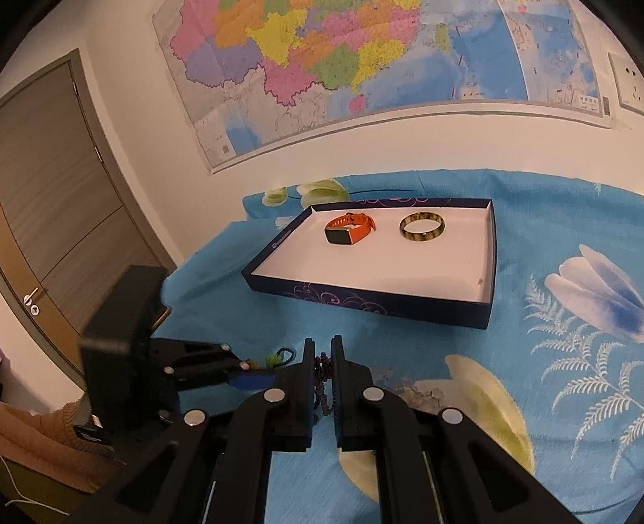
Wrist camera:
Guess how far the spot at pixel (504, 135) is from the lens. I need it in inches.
roughly 10.7 in

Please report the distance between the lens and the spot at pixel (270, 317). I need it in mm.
roughly 286 mm

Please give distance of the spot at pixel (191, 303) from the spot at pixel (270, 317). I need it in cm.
roughly 18.2 cm

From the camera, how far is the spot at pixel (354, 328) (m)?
roughly 0.231 m

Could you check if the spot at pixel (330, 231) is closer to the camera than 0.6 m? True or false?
true

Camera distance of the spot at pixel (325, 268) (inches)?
roughly 12.7 in

